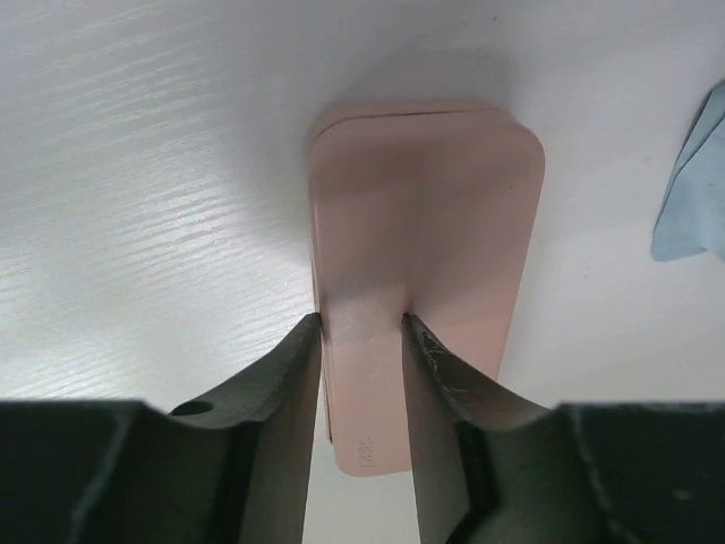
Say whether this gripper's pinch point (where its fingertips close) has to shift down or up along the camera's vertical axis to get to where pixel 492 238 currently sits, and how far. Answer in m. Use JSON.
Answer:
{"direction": "up", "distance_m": 0.030}

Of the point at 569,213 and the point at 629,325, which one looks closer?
the point at 569,213

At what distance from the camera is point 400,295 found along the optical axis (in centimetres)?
14.8

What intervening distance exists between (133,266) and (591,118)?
165 mm

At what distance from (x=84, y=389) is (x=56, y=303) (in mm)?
46

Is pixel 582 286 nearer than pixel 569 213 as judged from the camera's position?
No

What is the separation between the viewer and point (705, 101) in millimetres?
153

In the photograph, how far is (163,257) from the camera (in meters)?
0.15

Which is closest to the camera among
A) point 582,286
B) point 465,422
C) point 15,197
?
point 465,422

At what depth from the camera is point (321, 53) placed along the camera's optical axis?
123 millimetres

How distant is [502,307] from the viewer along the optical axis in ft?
0.53

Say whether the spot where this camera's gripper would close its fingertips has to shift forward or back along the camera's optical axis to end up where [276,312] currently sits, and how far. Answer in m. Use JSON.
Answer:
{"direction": "forward", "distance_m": 0.025}

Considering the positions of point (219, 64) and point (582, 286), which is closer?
point (219, 64)

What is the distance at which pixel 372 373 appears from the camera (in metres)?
0.17

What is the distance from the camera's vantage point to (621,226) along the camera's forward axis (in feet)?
0.59

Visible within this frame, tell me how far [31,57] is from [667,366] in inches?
12.14

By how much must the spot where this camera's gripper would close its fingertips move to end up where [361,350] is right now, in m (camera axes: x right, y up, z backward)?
(0.000, -0.009, -0.009)

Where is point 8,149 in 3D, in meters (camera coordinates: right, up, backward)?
(-0.100, 0.035, -0.123)

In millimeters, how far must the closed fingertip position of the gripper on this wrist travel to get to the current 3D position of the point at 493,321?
51

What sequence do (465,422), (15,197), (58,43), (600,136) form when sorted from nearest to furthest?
(465,422) < (58,43) < (15,197) < (600,136)

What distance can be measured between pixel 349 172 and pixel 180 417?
77 millimetres

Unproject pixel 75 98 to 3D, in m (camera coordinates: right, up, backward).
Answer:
(-0.079, 0.048, -0.118)

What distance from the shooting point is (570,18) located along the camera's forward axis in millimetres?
129

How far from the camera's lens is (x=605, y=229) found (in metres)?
0.18

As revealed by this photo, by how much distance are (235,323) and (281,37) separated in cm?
10.4

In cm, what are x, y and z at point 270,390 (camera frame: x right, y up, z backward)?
(-1.9, -2.2, -8.6)

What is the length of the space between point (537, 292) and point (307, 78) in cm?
13.2
